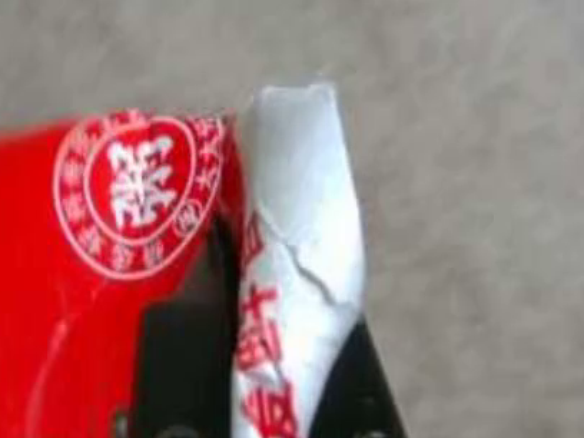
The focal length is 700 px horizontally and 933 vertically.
How much depth separates the point at <88, 285> from the point at <440, 198>? Answer in a sentence.
How much farther the point at <440, 198> is than the point at <88, 285> from the camera: 12.7 cm.
How much depth separates the point at <63, 288> from the point at <450, 17>? Answer in a sentence.
How much farther the point at <450, 17> is than the point at <63, 288> from the camera: 17.0 cm.
How much depth separates the point at <76, 405> from the point at <568, 145>? Answer in a sentence.
How much farther the point at <568, 145> is than the point at <76, 405> from the camera: 20.2 cm.
camera to the point at <17, 196> distance pls
Answer in a sentence.
The distance from the camera to the point at <17, 196> is 13.8 cm.
